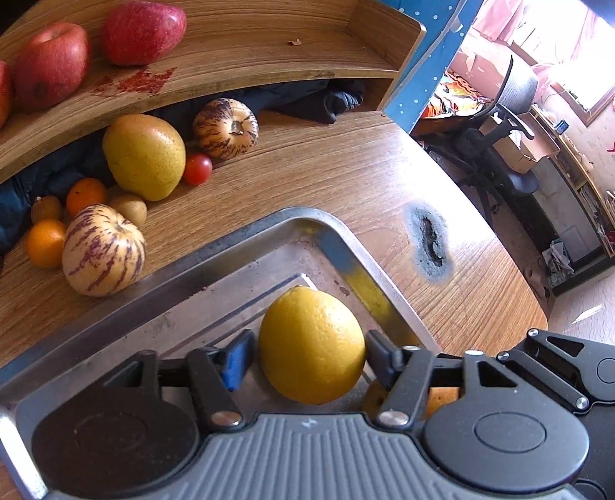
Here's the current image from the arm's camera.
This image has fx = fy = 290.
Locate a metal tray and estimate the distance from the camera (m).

<154, 277>, 0.151 metres

